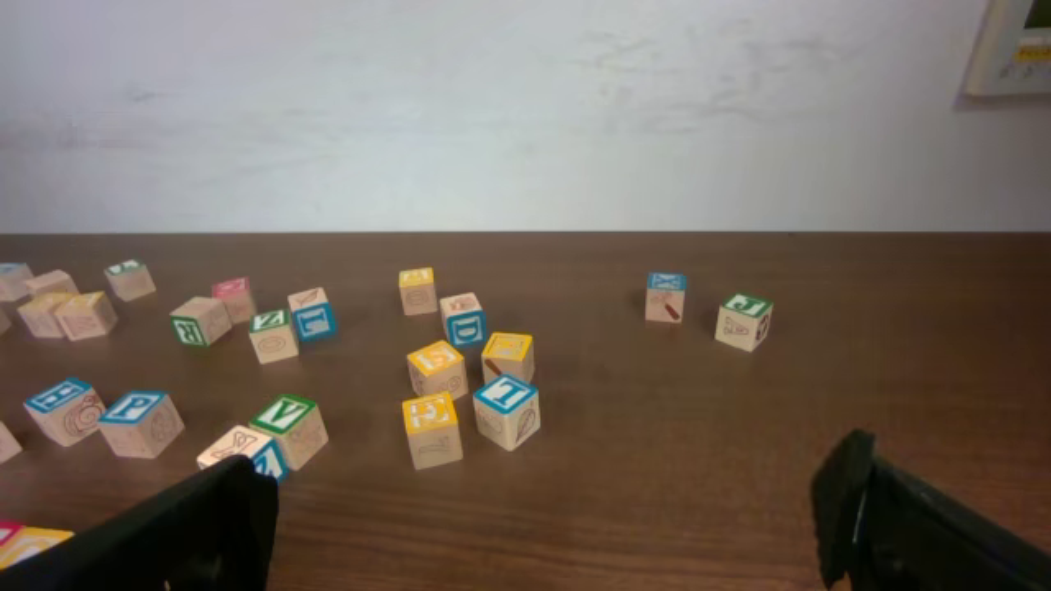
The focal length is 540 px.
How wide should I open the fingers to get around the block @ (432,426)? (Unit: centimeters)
2.8 cm.
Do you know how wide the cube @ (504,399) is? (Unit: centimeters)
4.7 cm.
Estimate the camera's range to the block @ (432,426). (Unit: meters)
0.311 m.
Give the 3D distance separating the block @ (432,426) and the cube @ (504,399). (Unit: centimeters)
4.6 cm.
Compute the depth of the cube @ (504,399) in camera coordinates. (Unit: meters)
0.327 m.
